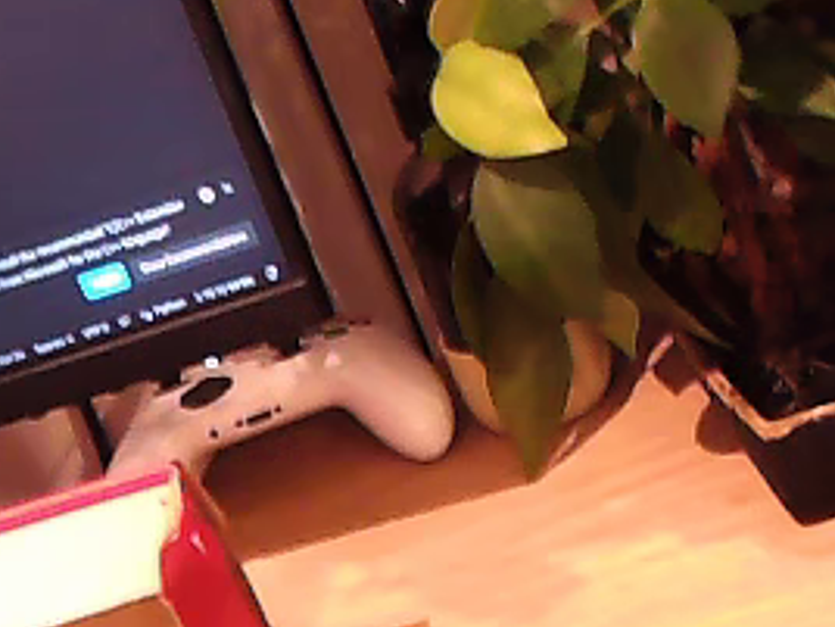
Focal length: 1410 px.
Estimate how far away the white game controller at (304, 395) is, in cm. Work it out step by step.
Real span ≈ 13.5 cm
Endpoints: (144, 404), (443, 388)
Apparent span = √((443 - 144)² + (404 - 388)²) = 299 px
Depth = focal length × real span / apparent span = 1410 × 13.5 / 299 = 63.7 cm
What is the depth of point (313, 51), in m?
0.527
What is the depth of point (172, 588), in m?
0.389
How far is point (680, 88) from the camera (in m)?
0.382
